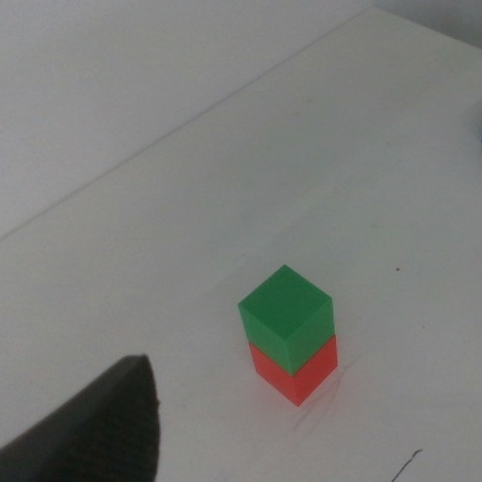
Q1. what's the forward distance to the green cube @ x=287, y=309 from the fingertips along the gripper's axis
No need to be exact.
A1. 0.30 m

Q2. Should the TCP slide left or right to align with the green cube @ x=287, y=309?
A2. left

